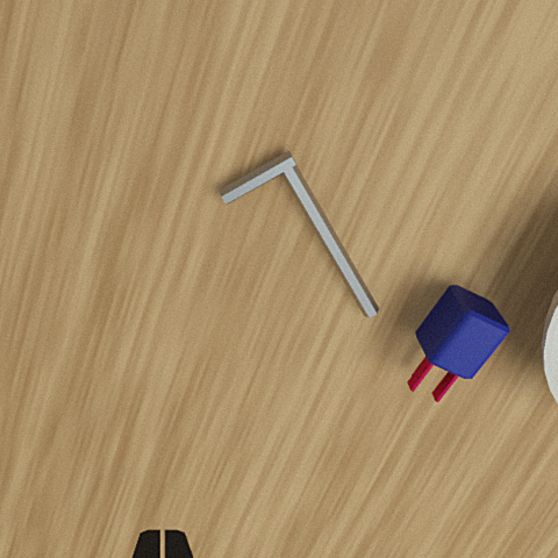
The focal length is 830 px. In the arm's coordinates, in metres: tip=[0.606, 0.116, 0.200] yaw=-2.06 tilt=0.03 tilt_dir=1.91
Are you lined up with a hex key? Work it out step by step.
Hex key: at (314, 219)
Where the gripper would land: (169, 191)
Gap right in the picture ≈ 0.059 m
Gap up in the picture ≈ -0.009 m
Picture right, in the arm's axes = (cos(yaw), sin(yaw)) = (cos(-2.06), sin(-2.06)) = (-0.470, -0.883)
Picture up, in the arm's axes = (-sin(yaw), cos(yaw)) = (0.883, -0.470)
Move = gap right × picture right + gap up × picture up = 0.059 × (-0.470, -0.883) + (-0.009) × (0.883, -0.470) = (-0.036, -0.048) m
Goal = tip + move = (0.606, 0.116) + (-0.036, -0.048) = (0.570, 0.068) m
Length of the move = √((-0.036)² + (-0.048)²) = 0.060 m
Lined up (within 0.02 m)? 0.060 ≥ 0.02, so no
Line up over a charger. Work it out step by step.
Charger: at (458, 337)
Where the gripper would land: (169, 191)
Gap right in the picture ≈ 0.118 m
Gap up in the picture ≈ -0.054 m
Picture right, in the arm's axes = (cos(yaw), sin(yaw)) = (cos(-2.06), sin(-2.06)) = (-0.470, -0.883)
Picture up, in the arm's axes = (-sin(yaw), cos(yaw)) = (0.883, -0.470)
Move = gap right × picture right + gap up × picture up = 0.118 × (-0.470, -0.883) + (-0.054) × (0.883, -0.470) = (-0.103, -0.079) m
Goal = tip + move = (0.606, 0.116) + (-0.103, -0.079) = (0.503, 0.037) m
Length of the move = √((-0.103)² + (-0.079)²) = 0.130 m
Lined up before moving (within 0.02 m)? 0.130 ≥ 0.02, so no
